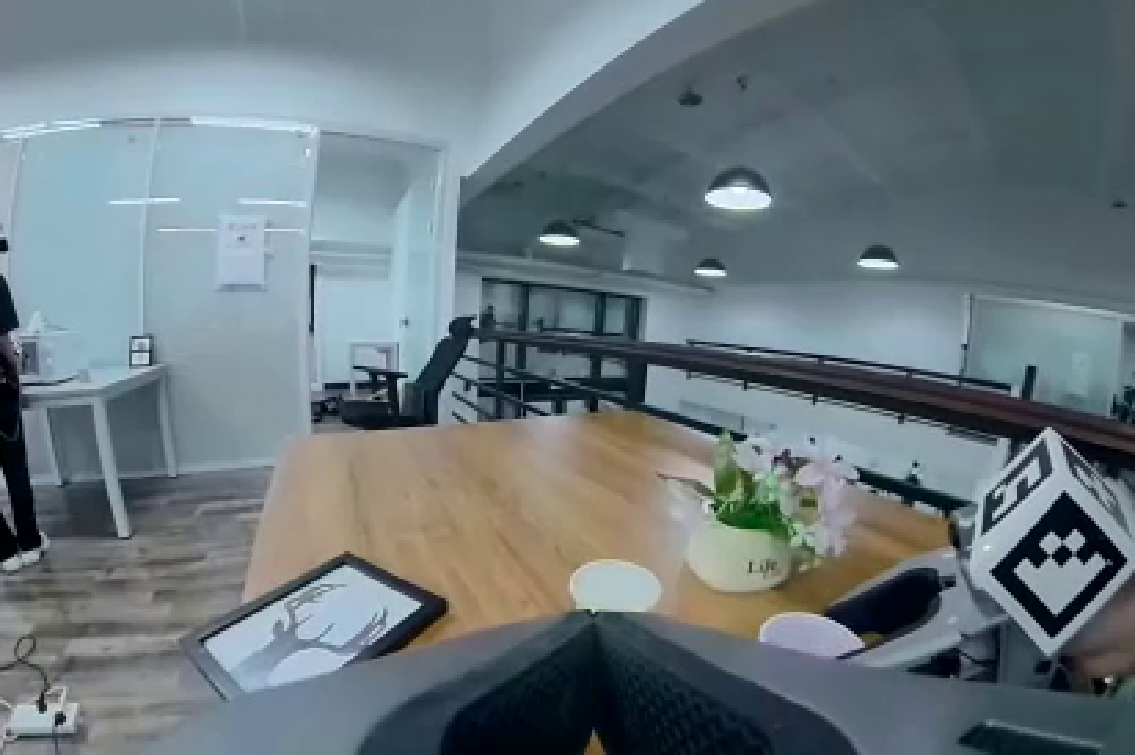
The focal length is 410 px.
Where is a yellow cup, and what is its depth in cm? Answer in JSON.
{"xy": [615, 585], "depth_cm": 34.9}
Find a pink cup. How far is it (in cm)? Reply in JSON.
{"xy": [811, 632], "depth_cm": 26.7}
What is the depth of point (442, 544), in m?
0.501
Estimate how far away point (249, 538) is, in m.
1.679
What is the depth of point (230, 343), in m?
2.243
